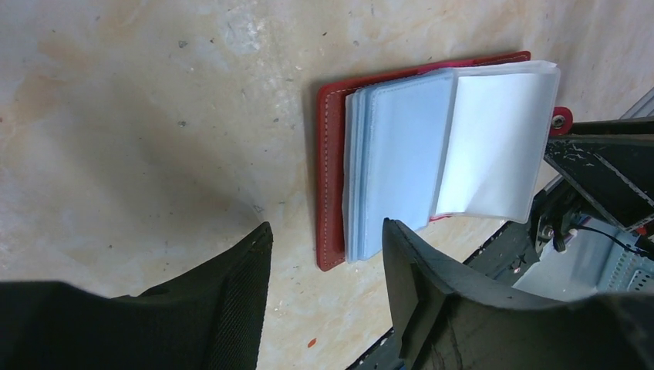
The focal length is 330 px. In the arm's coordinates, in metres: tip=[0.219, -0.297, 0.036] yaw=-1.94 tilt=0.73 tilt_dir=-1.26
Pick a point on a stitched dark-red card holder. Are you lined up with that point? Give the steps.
Stitched dark-red card holder: at (330, 123)
Where the gripper would land if lowered vertically: (307, 208)
Gap right in the image ≈ 0.006 m
Gap up in the image ≈ 0.044 m
Image right, in the arm's axes = (cos(yaw), sin(yaw)) = (cos(-1.94), sin(-1.94)) = (-0.361, -0.933)
Image up, in the arm's axes = (-sin(yaw), cos(yaw)) = (0.933, -0.361)
Move = gap right · image right + gap up · image up = 0.006 · (-0.361, -0.933) + 0.044 · (0.933, -0.361) = (0.039, -0.021) m
New position = tip + move = (0.219, -0.297) + (0.039, -0.021) = (0.258, -0.318) m
Distance to move = √(0.039² + (-0.021)²) = 0.044 m
Lined up (within 0.02 m)? 0.044 ≥ 0.02, so no
